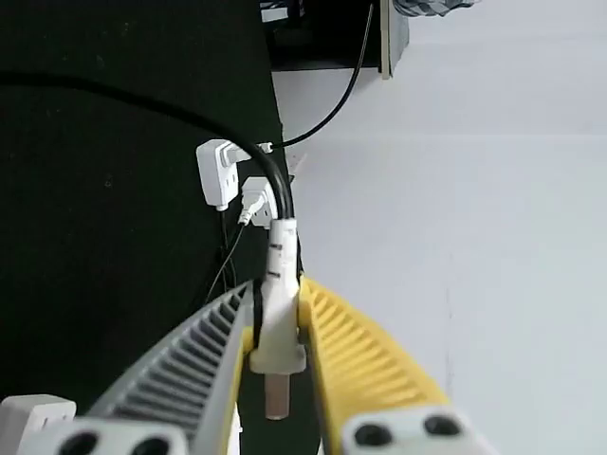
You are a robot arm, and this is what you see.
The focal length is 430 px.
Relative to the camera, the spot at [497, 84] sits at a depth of 1177 millimeters.
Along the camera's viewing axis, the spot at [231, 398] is 89 millimeters out.
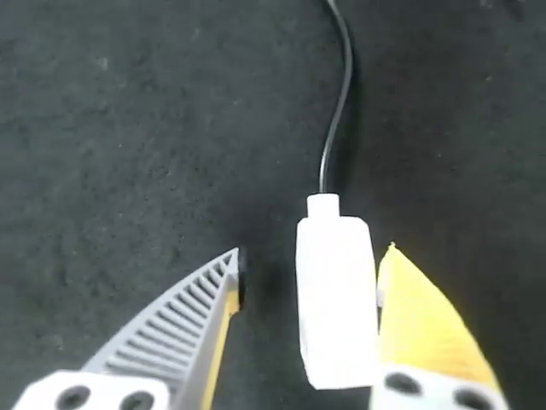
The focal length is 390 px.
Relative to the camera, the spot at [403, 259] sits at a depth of 120 millimeters.
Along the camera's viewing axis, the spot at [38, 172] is 142 millimeters out.
